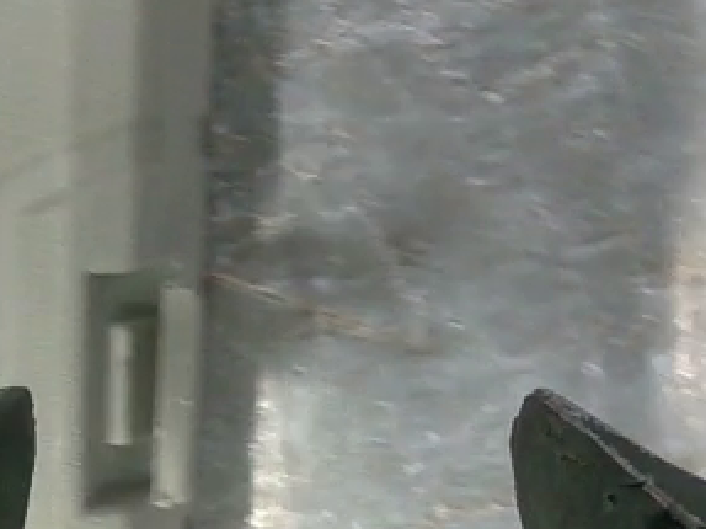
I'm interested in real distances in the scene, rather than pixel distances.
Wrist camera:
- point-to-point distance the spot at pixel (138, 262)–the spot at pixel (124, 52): 36 mm
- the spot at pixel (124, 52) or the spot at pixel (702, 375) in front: The spot at pixel (124, 52)
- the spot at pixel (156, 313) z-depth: 173 mm
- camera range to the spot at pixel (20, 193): 162 mm
